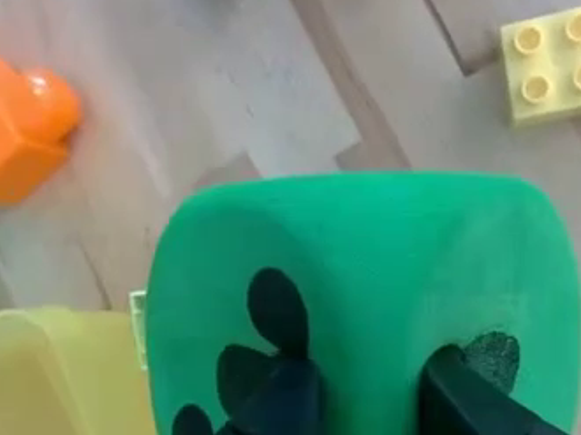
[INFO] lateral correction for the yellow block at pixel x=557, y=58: right
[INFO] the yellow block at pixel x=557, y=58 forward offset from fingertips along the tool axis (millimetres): 104
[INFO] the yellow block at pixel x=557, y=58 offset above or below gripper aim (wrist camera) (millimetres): up 59
